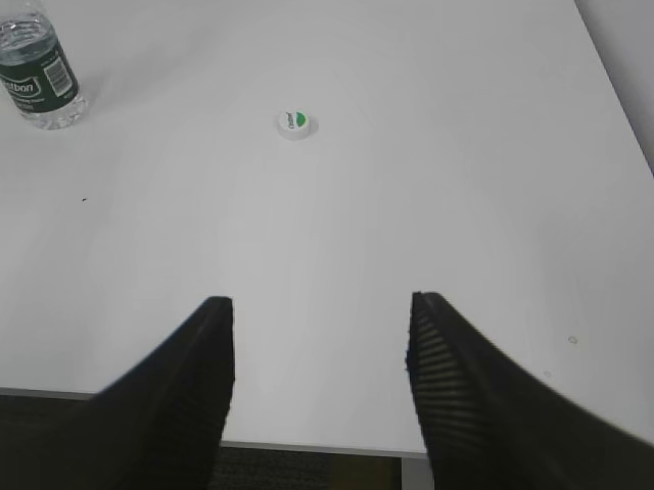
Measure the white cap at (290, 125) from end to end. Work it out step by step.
True span ~ 3.3 cm
Edge pixels: (277, 125), (310, 125)
Span in the image = 310 - 277 = 33 px
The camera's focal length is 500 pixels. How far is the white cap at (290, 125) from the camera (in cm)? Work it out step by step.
Distance from the camera = focal length * true span / span in the image = 500 * 3.3 / 33 = 50.0 cm
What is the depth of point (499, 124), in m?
0.517
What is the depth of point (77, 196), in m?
0.443
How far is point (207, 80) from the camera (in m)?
0.541
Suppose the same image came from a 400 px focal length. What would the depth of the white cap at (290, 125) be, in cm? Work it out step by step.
Distance from the camera = focal length * true span / span in the image = 400 * 3.3 / 33 = 40.0 cm
